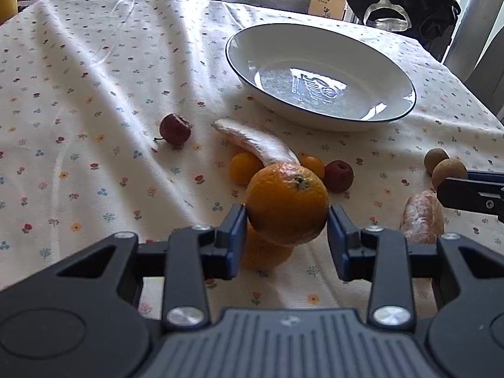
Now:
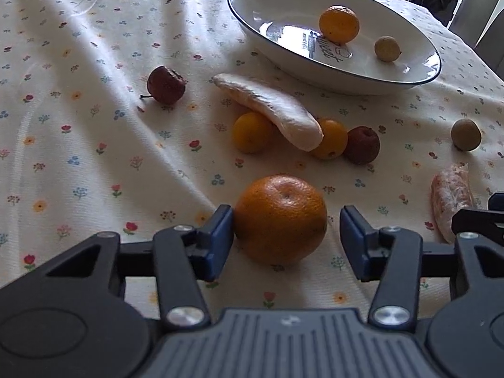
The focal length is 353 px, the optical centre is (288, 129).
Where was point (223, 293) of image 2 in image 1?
[219, 296]
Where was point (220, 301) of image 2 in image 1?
[219, 302]
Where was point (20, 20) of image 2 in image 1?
[44, 67]
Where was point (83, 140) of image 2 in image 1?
[108, 175]
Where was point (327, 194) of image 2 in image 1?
hidden
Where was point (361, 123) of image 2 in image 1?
[338, 157]
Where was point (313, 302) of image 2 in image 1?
[290, 301]
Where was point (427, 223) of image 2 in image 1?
hidden
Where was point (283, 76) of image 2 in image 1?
[274, 118]
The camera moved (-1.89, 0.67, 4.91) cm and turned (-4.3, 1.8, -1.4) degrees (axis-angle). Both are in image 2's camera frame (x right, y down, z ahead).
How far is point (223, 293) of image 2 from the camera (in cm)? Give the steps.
Same point in image 1: (219, 296)
Lens distortion: too large to triangulate
Estimated depth: about 14.4 cm
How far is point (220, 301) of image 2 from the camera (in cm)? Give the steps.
Same point in image 1: (219, 302)
Lens distortion: too large to triangulate
Estimated depth: about 14.0 cm
